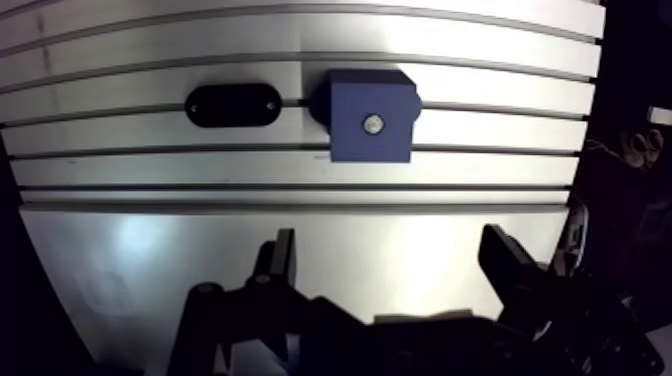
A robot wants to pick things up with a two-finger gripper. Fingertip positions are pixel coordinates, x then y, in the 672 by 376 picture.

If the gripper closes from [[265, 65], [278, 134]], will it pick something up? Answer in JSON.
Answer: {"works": false, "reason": "slips"}

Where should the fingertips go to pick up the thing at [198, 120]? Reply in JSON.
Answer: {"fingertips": [[231, 76], [234, 132]]}

